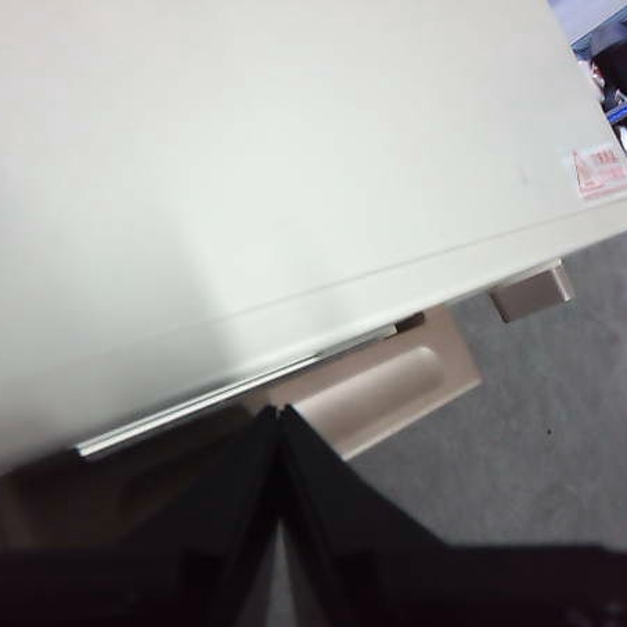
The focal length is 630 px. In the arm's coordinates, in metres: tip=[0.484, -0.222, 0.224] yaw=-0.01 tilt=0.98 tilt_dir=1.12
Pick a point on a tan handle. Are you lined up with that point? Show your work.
Tan handle: at (379, 382)
Going straight down, the gripper lands at: (281, 451)
Gap right in the picture ≈ 0.038 m
Gap up in the picture ≈ 0.025 m
Picture right, in the arm's axes = (cos(yaw), sin(yaw)) = (cos(-0.01), sin(-0.01)) = (1.000, -0.010)
Picture up, in the arm's axes = (-sin(yaw), cos(yaw)) = (0.010, 1.000)
Move = gap right × picture right + gap up × picture up = 0.038 × (1.000, -0.010) + 0.025 × (0.010, 1.000) = (0.038, 0.025) m
New position = tip + move = (0.484, -0.222) + (0.038, 0.025) = (0.522, -0.197) m
Distance to move = √(0.038² + 0.025²) = 0.045 m
Lined up (within 0.02 m)? 0.045 ≥ 0.02, so no
